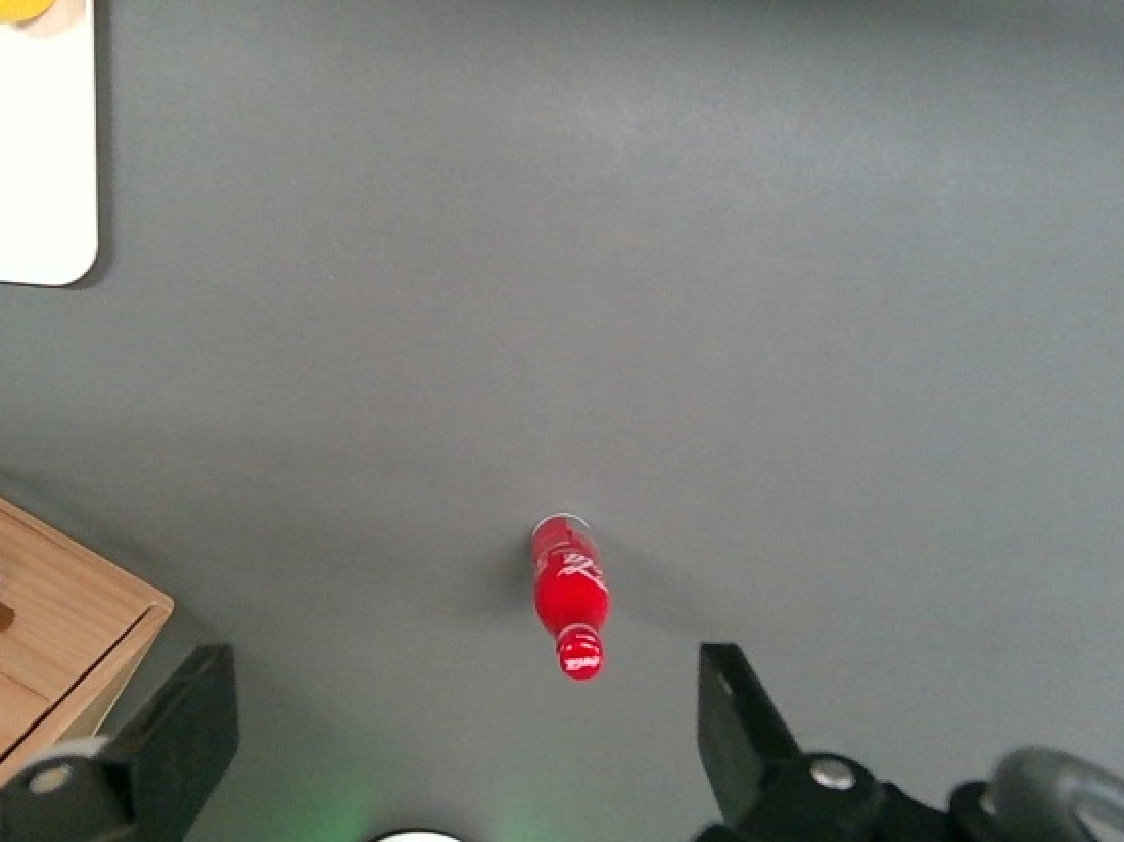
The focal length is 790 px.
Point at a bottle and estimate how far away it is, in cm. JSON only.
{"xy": [573, 601], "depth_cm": 50.9}
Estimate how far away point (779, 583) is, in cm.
66.7
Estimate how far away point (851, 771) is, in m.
0.09
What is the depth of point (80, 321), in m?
0.61
